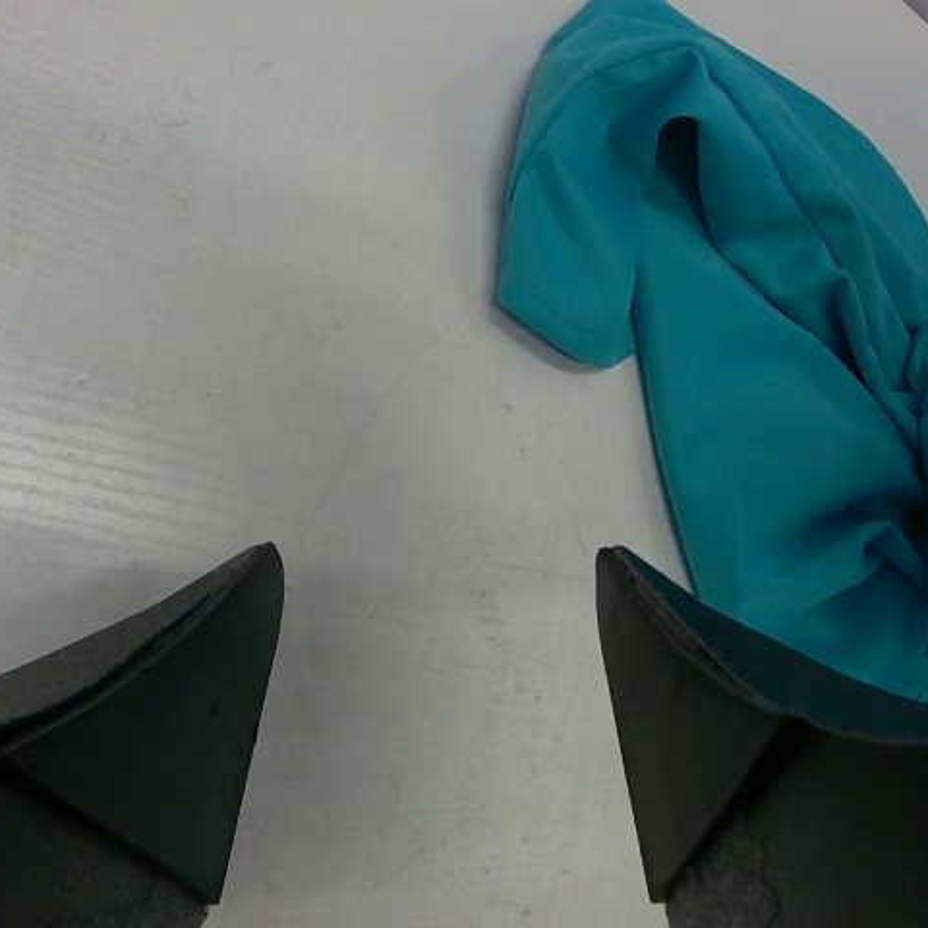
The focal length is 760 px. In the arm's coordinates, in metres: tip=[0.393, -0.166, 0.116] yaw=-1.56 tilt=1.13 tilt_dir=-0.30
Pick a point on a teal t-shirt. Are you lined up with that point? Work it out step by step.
Teal t-shirt: at (760, 348)
Going straight down, the gripper lands at: (276, 567)
Gap right in the picture ≈ 0.211 m
Gap up in the picture ≈ 0.102 m
Picture right, in the arm's axes = (cos(yaw), sin(yaw)) = (cos(-1.56), sin(-1.56)) = (0.011, -1.000)
Picture up, in the arm's axes = (-sin(yaw), cos(yaw)) = (1.000, 0.011)
Move = gap right · picture right + gap up · picture up = 0.211 · (0.011, -1.000) + 0.102 · (1.000, 0.011) = (0.104, -0.210) m
New position = tip + move = (0.393, -0.166) + (0.104, -0.210) = (0.497, -0.376) m
Distance to move = √(0.104² + (-0.210)²) = 0.234 m
Lined up (within 0.02 m)? 0.234 ≥ 0.02, so no
